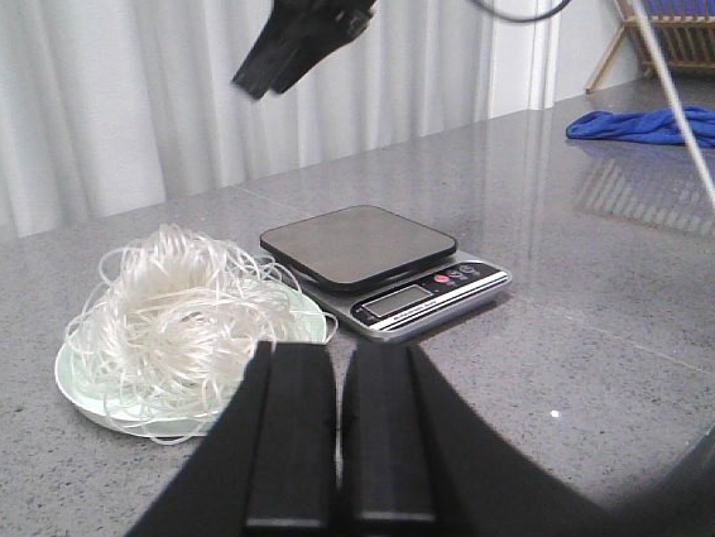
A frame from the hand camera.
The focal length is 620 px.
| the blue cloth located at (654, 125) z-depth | 96.6cm |
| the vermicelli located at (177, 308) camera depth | 37.7cm |
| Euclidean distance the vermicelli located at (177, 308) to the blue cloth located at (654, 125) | 85.4cm |
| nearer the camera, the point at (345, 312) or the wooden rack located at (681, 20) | The point at (345, 312) |
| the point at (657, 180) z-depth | 78.8cm |
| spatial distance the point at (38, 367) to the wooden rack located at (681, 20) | 142.6cm |
